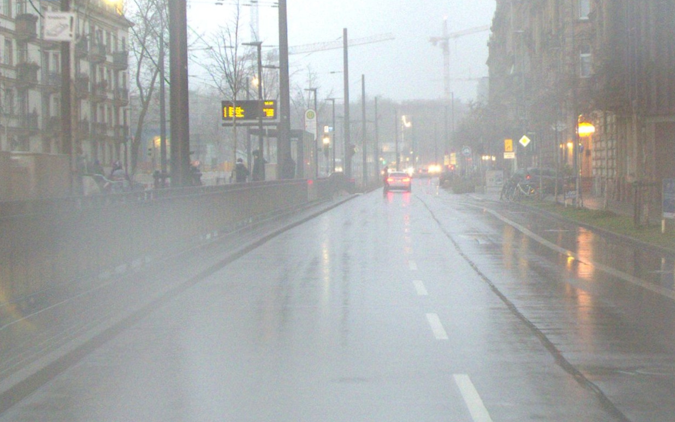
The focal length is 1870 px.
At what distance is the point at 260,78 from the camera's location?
47690mm

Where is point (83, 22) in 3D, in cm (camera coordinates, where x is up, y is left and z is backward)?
(198, 268, -1970)

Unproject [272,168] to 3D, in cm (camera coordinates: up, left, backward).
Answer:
(123, 188, -5443)

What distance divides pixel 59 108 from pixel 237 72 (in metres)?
27.9

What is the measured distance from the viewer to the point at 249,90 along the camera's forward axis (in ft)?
156

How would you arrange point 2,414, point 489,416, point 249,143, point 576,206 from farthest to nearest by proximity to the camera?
point 576,206, point 249,143, point 489,416, point 2,414

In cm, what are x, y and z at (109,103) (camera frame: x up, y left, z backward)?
(113, 241, -1981)

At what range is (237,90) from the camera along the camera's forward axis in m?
47.4

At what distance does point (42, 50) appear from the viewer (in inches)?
774

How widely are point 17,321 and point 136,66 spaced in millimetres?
5010

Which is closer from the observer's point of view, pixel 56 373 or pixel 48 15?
pixel 56 373

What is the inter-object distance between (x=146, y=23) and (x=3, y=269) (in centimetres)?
564

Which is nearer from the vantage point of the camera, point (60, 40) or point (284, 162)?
point (60, 40)

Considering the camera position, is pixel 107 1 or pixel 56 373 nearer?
pixel 56 373

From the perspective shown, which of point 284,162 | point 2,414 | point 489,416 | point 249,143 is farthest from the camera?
point 284,162

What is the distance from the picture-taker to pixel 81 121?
64.5 ft

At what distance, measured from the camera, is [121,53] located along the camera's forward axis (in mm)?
19697

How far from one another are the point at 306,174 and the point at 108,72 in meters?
41.6

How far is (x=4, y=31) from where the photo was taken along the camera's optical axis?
19571mm

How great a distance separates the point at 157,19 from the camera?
1981 centimetres

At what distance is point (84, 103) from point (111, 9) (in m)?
1.03

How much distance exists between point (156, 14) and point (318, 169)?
4698 centimetres

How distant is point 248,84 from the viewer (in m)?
47.6
